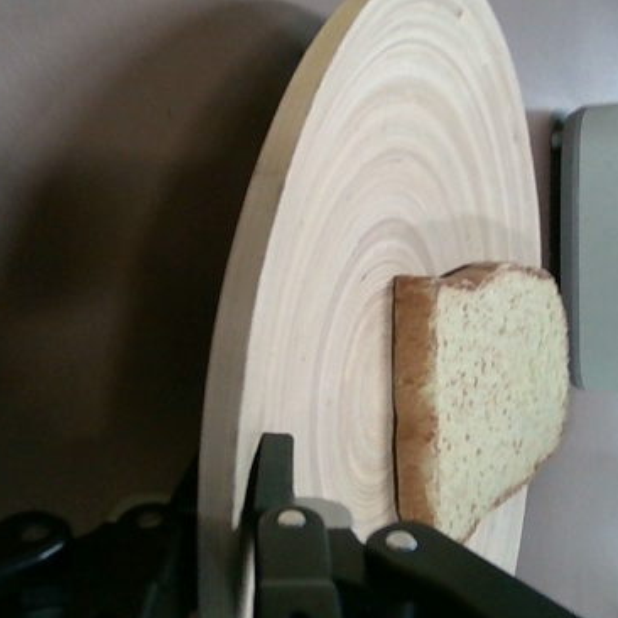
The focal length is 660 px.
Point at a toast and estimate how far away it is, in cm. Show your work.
Pixel: (490, 394)
Endpoints: (481, 264), (481, 520)
Size in pixels = 520 − 264 = 256 px
Real size ≈ 11.2 cm
Depth = focal length × real size / size in pixels = 660 × 11.2 / 256 = 28.9 cm
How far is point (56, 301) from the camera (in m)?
0.15
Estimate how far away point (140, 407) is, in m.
0.17
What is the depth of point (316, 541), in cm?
11.1
